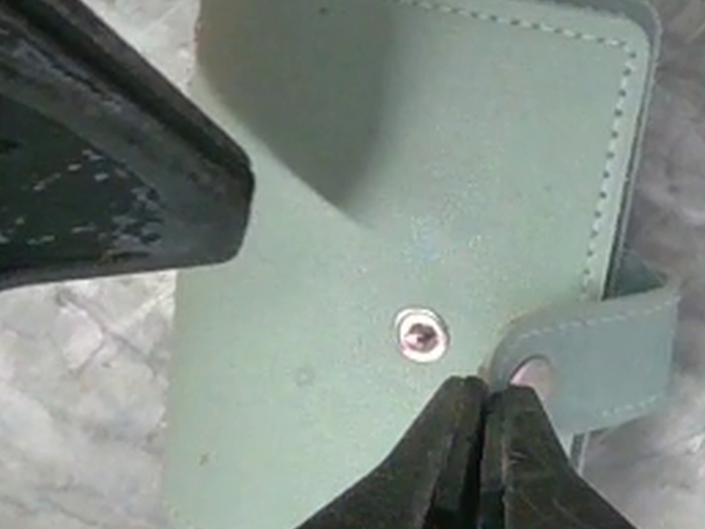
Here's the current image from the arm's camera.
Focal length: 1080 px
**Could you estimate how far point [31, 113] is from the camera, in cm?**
12.5 centimetres.

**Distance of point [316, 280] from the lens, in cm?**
17.4 centimetres.

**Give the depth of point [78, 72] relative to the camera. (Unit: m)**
0.125 metres.

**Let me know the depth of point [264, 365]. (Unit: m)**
0.184 metres.

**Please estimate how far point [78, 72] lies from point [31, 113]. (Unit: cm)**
0.7 centimetres.

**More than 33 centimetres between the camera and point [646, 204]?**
No.

